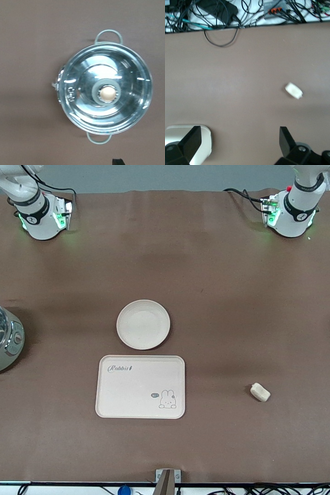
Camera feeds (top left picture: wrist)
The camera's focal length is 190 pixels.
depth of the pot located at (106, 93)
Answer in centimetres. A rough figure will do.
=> 45
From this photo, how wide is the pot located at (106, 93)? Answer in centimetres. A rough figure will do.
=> 24
